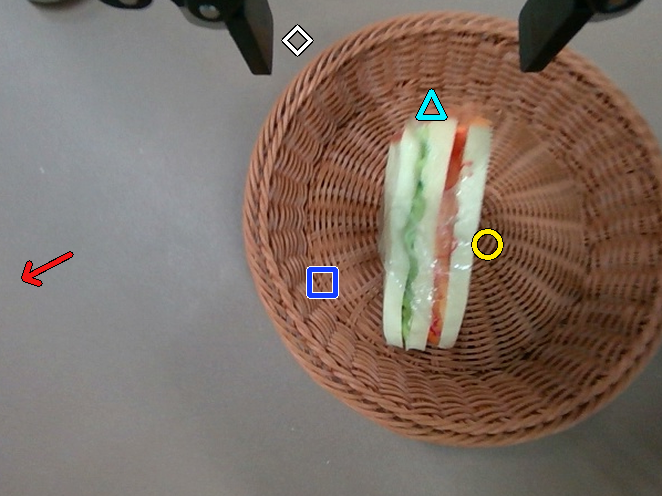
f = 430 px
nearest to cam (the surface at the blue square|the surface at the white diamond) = surface at the blue square
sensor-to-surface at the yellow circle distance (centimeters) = 31
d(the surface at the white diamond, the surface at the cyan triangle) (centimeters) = 12
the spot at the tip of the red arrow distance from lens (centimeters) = 32
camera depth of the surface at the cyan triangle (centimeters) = 33
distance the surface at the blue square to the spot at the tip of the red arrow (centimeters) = 22
